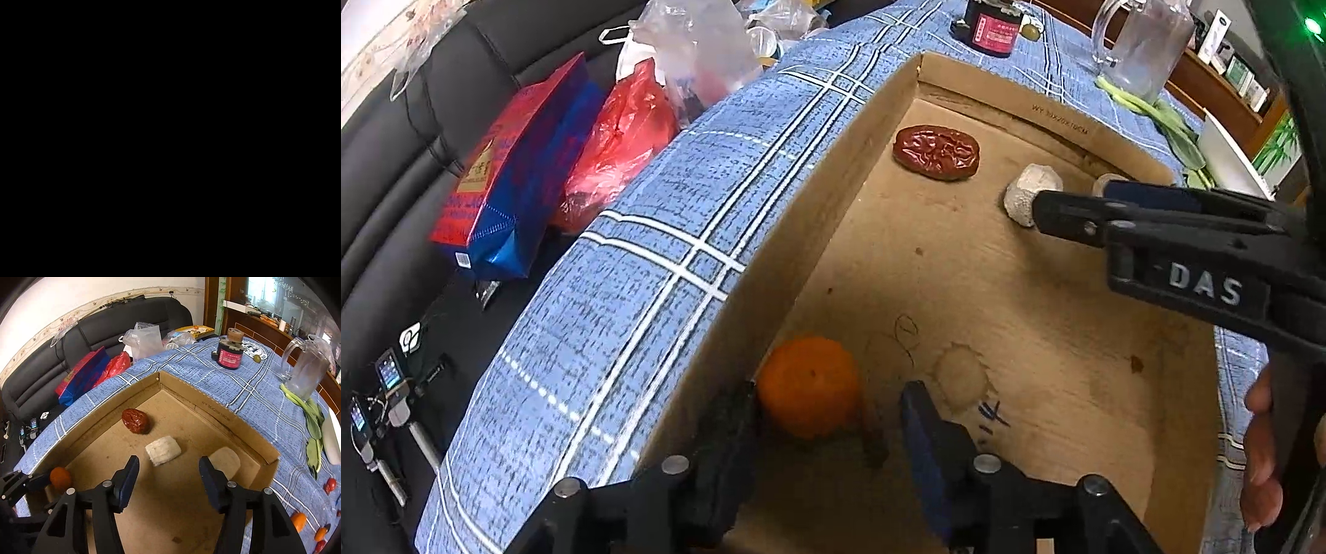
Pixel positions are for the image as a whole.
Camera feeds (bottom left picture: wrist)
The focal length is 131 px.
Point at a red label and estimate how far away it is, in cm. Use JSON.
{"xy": [230, 356], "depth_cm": 22.1}
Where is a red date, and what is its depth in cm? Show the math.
Location: (135, 424)
Opposite edges: (134, 433), (136, 409)
Apparent size = √((136 − 134)² + (433 − 409)²) = 24 px
Real size ≈ 3.0 cm
Distance from the camera = focal length × real size ÷ apparent size = 131 × 3.0 ÷ 24 = 16.4 cm
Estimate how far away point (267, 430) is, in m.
0.147
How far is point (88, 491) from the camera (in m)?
0.066
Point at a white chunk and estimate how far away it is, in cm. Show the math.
Location: (163, 450)
Opposite edges: (149, 457), (177, 443)
Apparent size = √((177 − 149)² + (457 − 443)²) = 31 px
Real size ≈ 3.2 cm
Distance from the camera = focal length × real size ÷ apparent size = 131 × 3.2 ÷ 31 = 13.5 cm
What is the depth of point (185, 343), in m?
0.718
